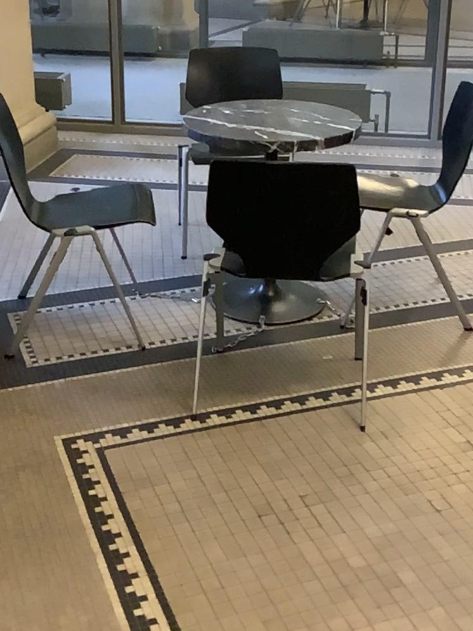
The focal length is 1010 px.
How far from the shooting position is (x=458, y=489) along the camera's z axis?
2724mm

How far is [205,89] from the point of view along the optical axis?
424cm

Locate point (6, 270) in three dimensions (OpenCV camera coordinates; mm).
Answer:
(-943, -185, 4144)

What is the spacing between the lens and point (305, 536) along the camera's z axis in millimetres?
2538

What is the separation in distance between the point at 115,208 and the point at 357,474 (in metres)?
1.58

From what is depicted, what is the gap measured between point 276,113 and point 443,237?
1.27 metres

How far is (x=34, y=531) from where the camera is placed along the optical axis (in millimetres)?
2548

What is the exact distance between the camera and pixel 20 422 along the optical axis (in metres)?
3.01

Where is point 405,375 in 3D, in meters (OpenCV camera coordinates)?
(0.55, 0.19, 3.31)

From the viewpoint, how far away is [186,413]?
10.0ft

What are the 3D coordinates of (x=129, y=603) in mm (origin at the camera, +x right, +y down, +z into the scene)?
(-235, 630, 2315)

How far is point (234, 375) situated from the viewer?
329cm

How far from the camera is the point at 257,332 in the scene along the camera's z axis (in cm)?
345

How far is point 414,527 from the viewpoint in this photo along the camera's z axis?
2574 mm
